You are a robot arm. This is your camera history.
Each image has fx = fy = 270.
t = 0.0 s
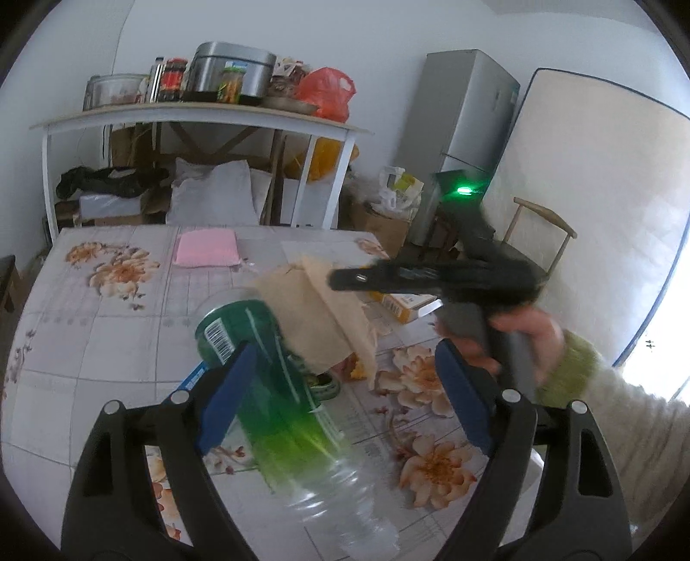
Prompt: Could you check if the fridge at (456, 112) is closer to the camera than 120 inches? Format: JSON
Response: {"value": true}

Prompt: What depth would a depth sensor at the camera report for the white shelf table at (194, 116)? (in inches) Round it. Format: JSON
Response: {"value_in": 21}

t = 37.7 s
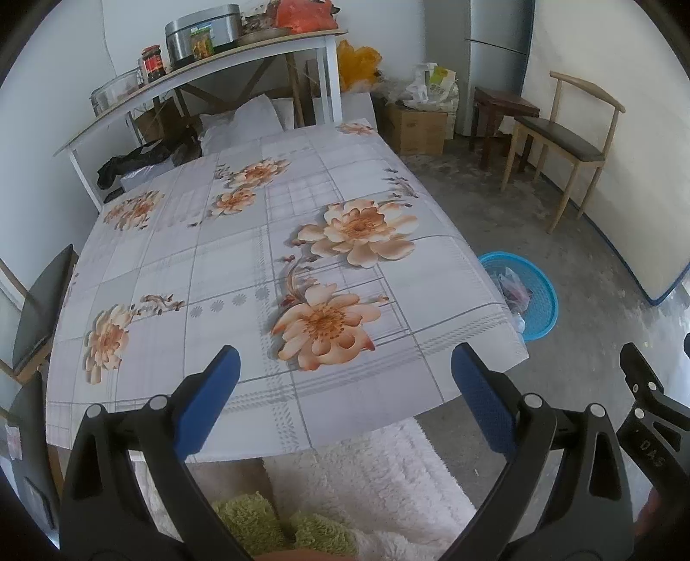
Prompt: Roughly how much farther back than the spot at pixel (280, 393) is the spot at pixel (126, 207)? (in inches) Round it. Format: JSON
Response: {"value_in": 10}

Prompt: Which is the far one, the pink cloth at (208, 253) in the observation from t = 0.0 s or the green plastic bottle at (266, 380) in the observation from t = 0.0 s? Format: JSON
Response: {"value": "pink cloth"}

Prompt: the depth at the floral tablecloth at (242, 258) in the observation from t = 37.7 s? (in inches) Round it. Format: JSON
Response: {"value_in": 11}

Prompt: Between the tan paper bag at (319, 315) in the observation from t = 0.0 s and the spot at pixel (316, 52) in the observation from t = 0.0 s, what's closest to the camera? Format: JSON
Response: {"value": "tan paper bag at (319, 315) in the observation from t = 0.0 s"}

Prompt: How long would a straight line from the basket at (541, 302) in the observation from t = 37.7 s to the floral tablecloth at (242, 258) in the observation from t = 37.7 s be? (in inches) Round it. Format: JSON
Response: {"value_in": 26}

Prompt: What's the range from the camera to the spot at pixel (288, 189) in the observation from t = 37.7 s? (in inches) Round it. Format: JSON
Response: {"value_in": 14}

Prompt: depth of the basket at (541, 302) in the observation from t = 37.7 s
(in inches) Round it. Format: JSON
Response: {"value_in": 21}

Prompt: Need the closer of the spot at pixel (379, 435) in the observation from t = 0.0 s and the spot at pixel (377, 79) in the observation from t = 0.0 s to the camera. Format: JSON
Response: {"value": "spot at pixel (379, 435) in the observation from t = 0.0 s"}

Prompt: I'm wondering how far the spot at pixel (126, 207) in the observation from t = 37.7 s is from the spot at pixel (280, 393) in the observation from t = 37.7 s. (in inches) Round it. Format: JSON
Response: {"value_in": 23}

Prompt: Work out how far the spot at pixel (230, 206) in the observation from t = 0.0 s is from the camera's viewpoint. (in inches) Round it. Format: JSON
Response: {"value_in": 46}

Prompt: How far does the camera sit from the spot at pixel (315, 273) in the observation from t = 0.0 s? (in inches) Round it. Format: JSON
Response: {"value_in": 10}

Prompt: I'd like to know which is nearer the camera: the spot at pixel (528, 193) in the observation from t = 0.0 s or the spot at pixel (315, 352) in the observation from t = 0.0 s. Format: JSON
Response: {"value": "spot at pixel (315, 352) in the observation from t = 0.0 s"}

